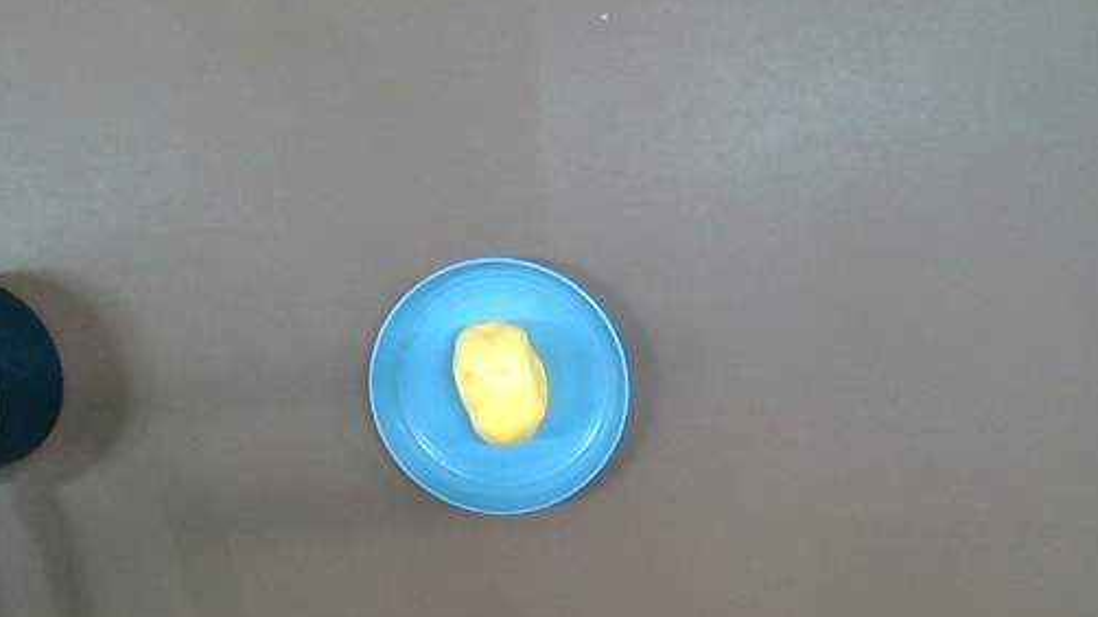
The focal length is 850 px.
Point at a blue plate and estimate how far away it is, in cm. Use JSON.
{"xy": [473, 473], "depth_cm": 65.7}
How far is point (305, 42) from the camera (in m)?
0.62
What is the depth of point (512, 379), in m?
0.59
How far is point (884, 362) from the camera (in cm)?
63.8
